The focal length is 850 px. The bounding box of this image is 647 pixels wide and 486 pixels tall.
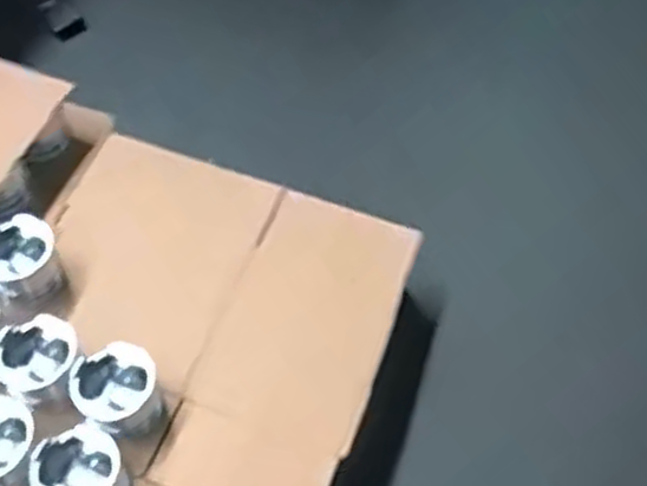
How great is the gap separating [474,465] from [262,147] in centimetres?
98.0

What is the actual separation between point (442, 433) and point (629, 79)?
1064 millimetres

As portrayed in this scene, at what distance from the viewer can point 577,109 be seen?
227.7cm

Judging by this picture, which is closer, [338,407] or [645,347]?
[338,407]

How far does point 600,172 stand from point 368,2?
2.495 ft

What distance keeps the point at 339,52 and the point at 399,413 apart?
3.432 ft

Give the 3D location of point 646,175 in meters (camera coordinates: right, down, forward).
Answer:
(0.858, -0.179, 2.245)

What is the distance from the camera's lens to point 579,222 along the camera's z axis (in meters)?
2.264

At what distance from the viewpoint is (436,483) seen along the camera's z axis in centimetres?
218.5

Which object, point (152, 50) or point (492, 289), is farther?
point (492, 289)

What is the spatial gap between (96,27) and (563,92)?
47.85 inches

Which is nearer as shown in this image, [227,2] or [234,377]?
[234,377]

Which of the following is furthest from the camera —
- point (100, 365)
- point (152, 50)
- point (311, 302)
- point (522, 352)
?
point (522, 352)

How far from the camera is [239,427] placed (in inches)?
48.34

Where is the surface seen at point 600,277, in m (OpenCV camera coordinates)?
(0.737, 0.091, 2.250)

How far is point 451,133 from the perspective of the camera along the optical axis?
2251 mm

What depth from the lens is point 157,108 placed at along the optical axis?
2.026 meters

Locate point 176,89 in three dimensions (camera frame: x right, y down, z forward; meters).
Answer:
(-0.351, -0.366, 2.030)

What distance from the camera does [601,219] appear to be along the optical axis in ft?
7.413

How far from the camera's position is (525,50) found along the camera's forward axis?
228.2 cm

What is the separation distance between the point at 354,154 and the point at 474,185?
1.116ft

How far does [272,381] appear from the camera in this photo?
126.7 cm

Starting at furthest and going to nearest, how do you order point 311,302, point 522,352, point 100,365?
point 522,352, point 311,302, point 100,365
